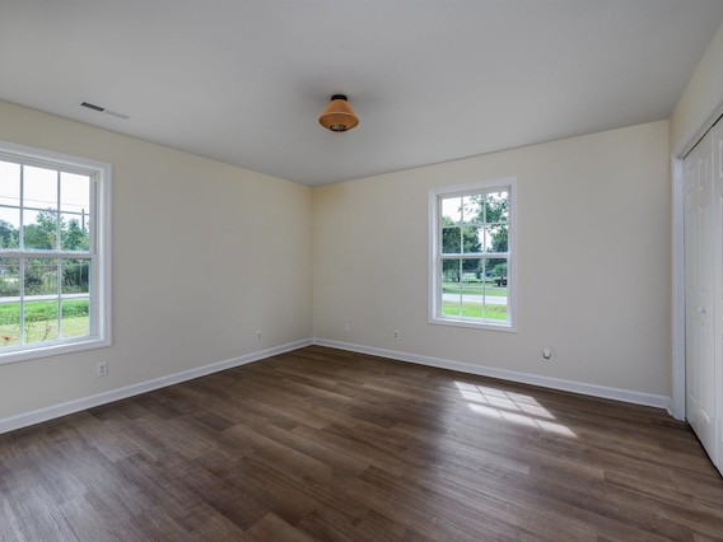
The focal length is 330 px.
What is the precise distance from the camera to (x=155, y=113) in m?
2.88

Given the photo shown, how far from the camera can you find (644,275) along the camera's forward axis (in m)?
3.21

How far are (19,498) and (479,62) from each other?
12.7 ft

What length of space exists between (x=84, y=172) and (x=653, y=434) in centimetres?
544

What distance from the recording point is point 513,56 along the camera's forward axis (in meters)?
2.16

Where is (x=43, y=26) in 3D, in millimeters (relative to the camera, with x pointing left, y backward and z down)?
(1803, -1835, -1390)

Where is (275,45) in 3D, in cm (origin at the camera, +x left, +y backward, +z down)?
(53, -201, -138)

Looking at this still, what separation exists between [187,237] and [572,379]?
453 centimetres

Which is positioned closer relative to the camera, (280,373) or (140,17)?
(140,17)

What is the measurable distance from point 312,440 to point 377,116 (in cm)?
276

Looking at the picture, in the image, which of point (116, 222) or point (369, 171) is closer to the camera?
point (116, 222)

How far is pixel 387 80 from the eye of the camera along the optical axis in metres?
2.41

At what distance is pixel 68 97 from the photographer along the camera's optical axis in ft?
8.43

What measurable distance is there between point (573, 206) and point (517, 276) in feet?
2.98

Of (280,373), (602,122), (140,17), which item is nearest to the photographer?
(140,17)

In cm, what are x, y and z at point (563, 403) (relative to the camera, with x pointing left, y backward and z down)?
(-191, -320, 126)

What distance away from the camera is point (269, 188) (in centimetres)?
485

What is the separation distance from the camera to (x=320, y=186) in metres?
5.52

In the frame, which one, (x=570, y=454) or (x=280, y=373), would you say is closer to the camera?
(x=570, y=454)

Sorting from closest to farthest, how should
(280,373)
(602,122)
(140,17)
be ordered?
(140,17), (602,122), (280,373)

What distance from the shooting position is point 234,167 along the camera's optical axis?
4362mm

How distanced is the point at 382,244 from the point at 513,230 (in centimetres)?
177

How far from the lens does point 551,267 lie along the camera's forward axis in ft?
11.9
